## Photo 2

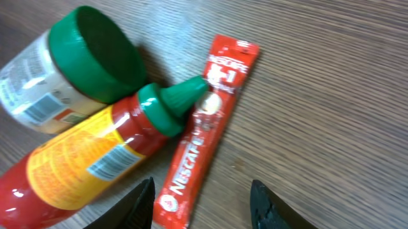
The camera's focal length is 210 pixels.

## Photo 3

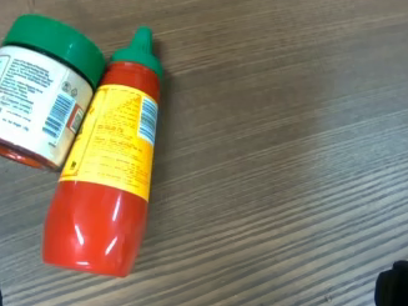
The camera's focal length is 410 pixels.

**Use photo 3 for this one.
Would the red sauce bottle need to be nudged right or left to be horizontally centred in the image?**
Right.

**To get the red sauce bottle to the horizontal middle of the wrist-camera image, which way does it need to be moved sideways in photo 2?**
Right.

